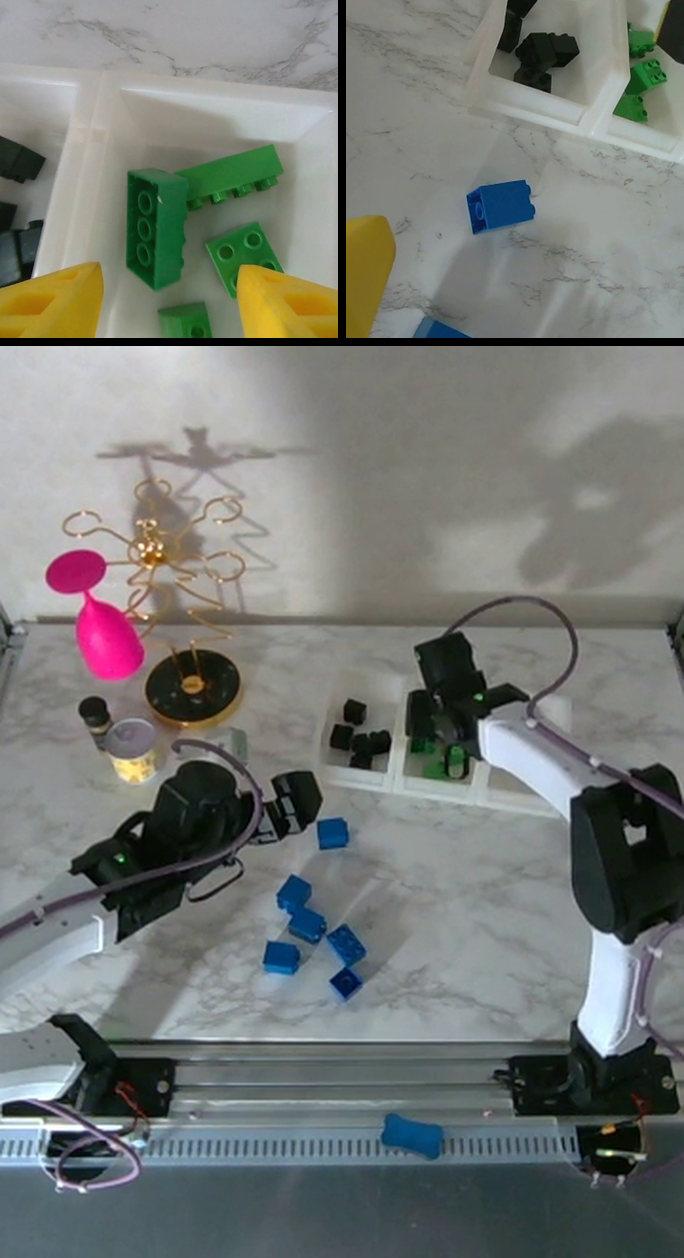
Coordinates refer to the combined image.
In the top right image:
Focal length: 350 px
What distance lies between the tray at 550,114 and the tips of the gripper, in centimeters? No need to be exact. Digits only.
22
